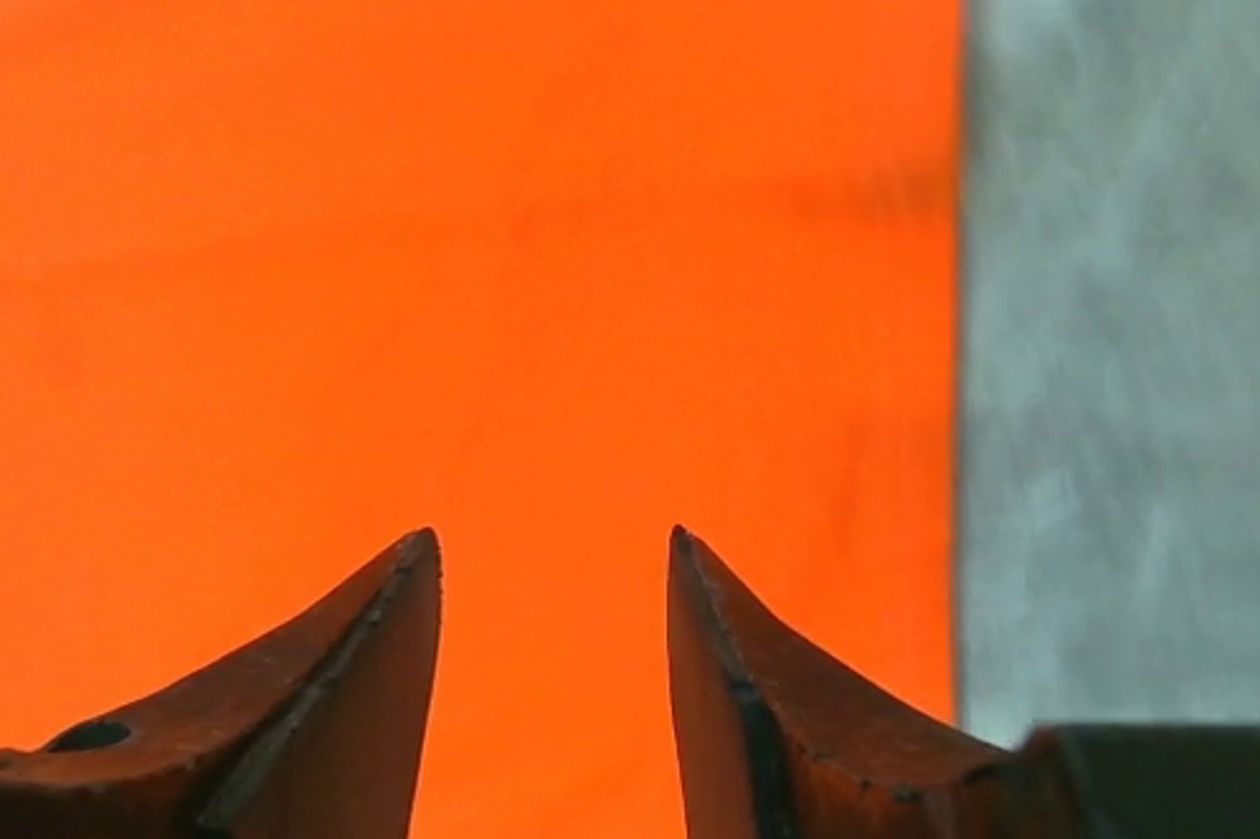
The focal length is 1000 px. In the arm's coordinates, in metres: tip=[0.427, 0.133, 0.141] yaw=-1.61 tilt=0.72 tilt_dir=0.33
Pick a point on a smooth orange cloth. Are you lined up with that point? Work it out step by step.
Smooth orange cloth: at (490, 191)
Where the gripper would land, going straight down: (711, 413)
Offset right in the image ≈ -0.059 m
Offset up in the image ≈ 0.057 m
Image right, in the arm's axes = (cos(yaw), sin(yaw)) = (cos(-1.61), sin(-1.61)) = (-0.039, -0.999)
Image up, in the arm's axes = (-sin(yaw), cos(yaw)) = (0.999, -0.039)
Move = offset right × image right + offset up × image up = -0.059 × (-0.039, -0.999) + 0.057 × (0.999, -0.039) = (0.059, 0.057) m
Goal = tip + move = (0.427, 0.133) + (0.059, 0.057) = (0.486, 0.190) m
Distance to move = √(0.059² + 0.057²) = 0.082 m
Lined up (within 0.02 m)? 0.082 ≥ 0.02, so no
